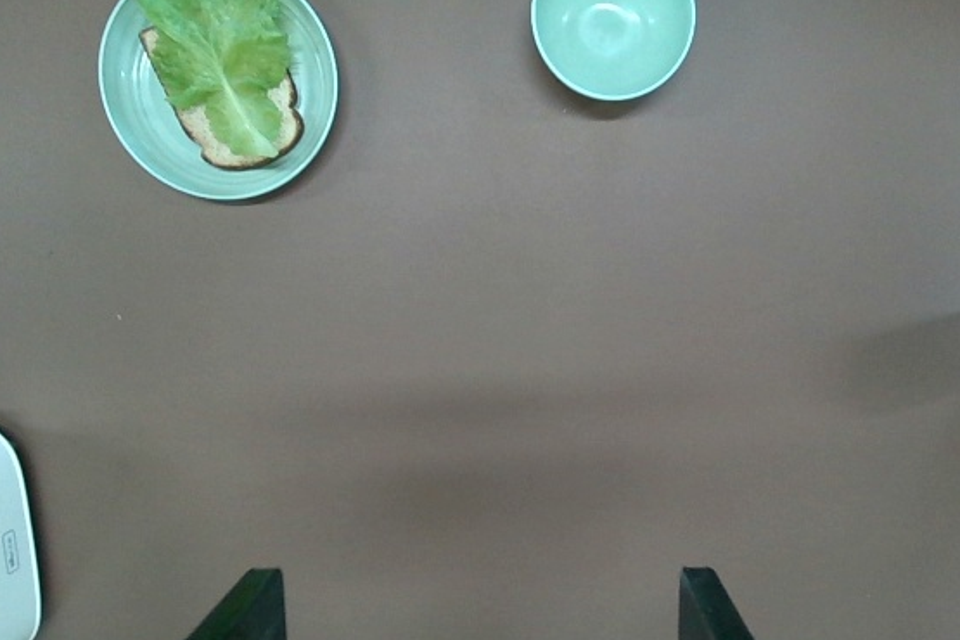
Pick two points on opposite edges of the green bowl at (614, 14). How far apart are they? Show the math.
Real size ~ 13.4 cm
Edges: (531, 13), (694, 13)
Size in the image = 694 - 531 = 163 px
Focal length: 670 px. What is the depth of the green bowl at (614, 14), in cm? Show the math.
Distance = focal length * real size / size in the image = 670 * 13.4 / 163 = 55.1 cm
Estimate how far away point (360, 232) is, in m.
0.611
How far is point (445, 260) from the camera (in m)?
0.617
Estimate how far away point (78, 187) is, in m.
0.595
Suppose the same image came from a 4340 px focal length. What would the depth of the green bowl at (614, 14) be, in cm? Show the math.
Distance = focal length * real size / size in the image = 4340 * 13.4 / 163 = 356.8 cm
